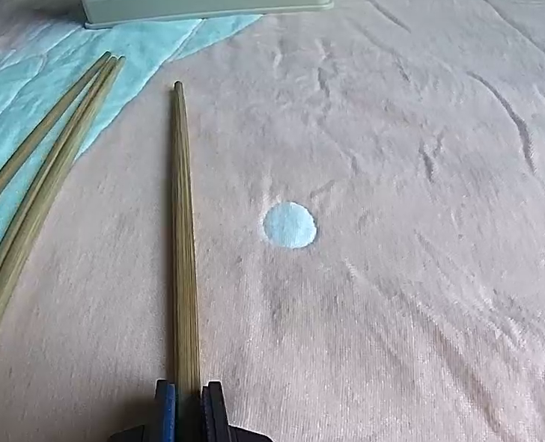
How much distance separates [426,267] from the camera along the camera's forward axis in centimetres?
15.2

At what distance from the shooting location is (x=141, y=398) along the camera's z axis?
0.409 feet

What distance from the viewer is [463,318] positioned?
137 mm

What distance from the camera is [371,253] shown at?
157 mm

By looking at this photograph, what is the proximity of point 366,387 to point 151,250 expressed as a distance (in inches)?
3.53

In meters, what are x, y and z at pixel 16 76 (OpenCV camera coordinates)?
(-0.178, -0.111, 0.284)

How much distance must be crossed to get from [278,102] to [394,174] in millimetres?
71

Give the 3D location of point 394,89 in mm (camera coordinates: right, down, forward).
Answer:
(65, -68, 227)

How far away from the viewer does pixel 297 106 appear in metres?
0.219

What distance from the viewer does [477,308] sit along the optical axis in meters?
0.139

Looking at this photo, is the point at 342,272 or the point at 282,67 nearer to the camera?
the point at 342,272

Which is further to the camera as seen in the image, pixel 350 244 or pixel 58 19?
pixel 58 19

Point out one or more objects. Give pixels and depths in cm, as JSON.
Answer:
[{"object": "single chopstick", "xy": [182, 221], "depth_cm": 17.0}]

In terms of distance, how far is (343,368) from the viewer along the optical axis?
0.423 feet

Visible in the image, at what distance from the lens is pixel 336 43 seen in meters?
0.265

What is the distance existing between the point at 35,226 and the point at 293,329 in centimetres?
11.6

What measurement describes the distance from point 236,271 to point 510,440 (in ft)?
0.342

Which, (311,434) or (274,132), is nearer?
(311,434)
